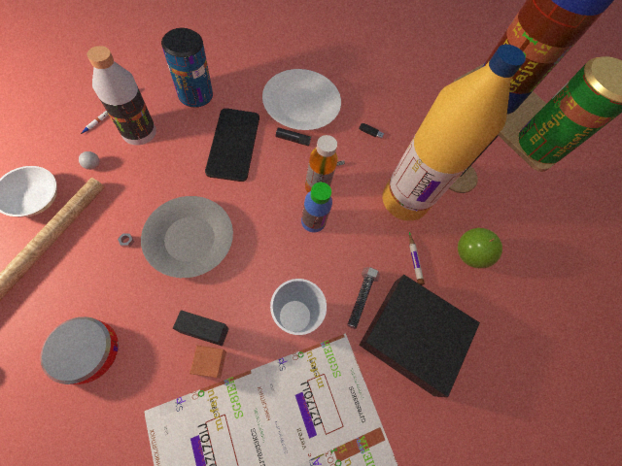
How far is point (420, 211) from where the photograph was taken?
597 mm

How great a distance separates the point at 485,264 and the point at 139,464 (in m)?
0.566

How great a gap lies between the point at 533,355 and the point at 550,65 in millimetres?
422

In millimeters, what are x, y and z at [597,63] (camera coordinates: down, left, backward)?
(-185, -312, -387)

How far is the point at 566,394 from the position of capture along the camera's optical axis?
542mm

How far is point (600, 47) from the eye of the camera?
2.907 feet

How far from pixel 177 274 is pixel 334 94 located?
455 mm

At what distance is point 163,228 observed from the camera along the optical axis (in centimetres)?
57.1

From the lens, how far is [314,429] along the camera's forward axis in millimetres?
487

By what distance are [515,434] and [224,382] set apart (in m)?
0.425

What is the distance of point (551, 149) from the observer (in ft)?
1.484

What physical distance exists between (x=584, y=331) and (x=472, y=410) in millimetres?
244

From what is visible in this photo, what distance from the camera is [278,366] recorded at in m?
0.514

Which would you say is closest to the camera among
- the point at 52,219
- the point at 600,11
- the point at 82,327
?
the point at 600,11

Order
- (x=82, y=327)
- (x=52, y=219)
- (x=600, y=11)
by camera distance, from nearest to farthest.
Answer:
(x=600, y=11) < (x=82, y=327) < (x=52, y=219)

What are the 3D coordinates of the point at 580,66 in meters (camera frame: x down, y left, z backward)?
(-0.399, -0.645, -0.849)

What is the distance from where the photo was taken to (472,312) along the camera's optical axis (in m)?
0.578

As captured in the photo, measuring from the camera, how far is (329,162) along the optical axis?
54.4cm

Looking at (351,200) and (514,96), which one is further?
(351,200)

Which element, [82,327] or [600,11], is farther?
[82,327]

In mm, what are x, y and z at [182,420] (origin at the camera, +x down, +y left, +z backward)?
(252, 172, -475)

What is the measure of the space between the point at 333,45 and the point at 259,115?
0.857ft
